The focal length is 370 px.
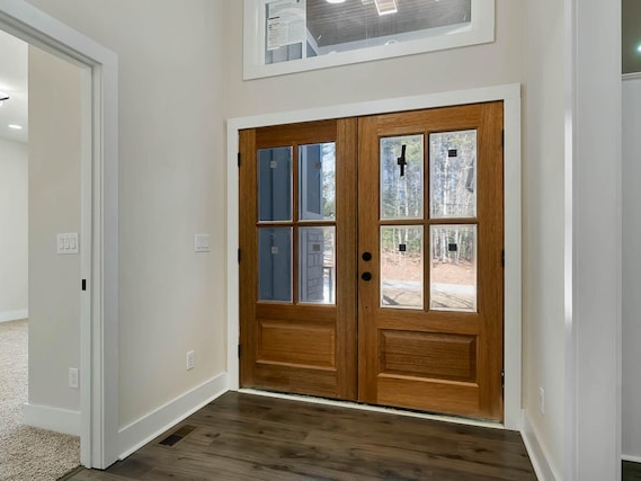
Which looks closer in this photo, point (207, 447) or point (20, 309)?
point (207, 447)

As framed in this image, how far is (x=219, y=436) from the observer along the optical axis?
215 cm

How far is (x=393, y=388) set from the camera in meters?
2.45

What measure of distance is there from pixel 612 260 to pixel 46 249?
2.89 meters

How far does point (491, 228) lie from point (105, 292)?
2.19 metres

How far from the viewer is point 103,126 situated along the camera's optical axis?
1.83 m

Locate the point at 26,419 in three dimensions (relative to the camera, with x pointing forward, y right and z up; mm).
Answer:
(2294, -1828, -1113)

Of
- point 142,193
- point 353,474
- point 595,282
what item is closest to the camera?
point 595,282

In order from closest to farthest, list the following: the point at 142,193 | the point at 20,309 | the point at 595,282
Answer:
the point at 595,282, the point at 142,193, the point at 20,309

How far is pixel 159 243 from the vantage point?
7.35ft

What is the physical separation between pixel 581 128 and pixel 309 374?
2.15 meters

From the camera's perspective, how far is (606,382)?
1.34 m

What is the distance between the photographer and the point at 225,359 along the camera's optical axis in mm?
2856

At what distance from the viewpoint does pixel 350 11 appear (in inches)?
106

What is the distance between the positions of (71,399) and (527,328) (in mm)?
2734

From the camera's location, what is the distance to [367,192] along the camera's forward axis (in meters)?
2.49

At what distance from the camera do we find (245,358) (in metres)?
2.82

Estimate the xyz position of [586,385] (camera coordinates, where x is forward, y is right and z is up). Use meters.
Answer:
(1.36, 0.98, -0.54)

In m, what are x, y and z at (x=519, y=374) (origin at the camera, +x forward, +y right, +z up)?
(2.21, 1.19, -0.80)

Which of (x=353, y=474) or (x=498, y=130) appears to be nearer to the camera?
(x=353, y=474)

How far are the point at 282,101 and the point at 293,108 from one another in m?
0.11

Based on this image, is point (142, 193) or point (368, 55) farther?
point (368, 55)

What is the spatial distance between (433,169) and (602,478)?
5.64 ft
